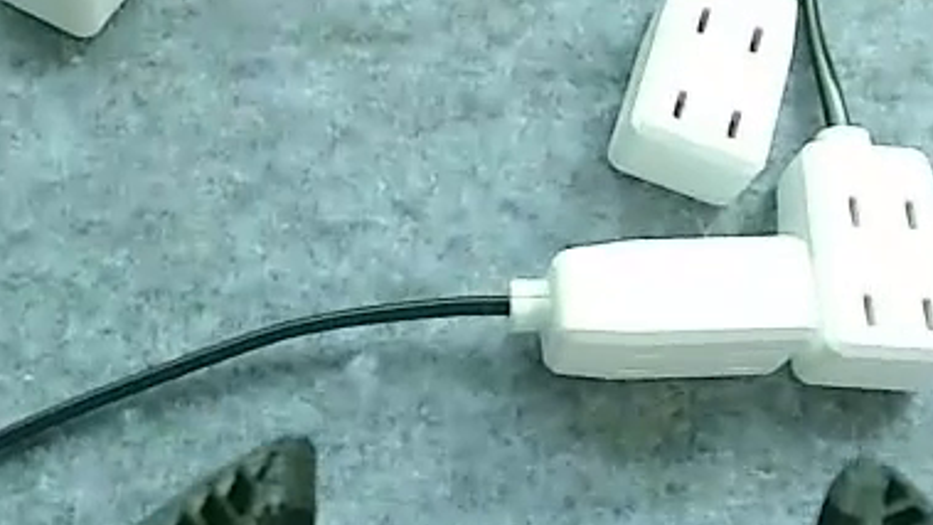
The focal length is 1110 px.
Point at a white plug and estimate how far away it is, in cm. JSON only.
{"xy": [678, 309], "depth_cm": 20.7}
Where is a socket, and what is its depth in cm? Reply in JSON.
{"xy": [875, 262], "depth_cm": 21.8}
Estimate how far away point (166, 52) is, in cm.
24.5
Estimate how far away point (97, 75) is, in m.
0.242
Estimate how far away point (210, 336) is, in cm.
22.5
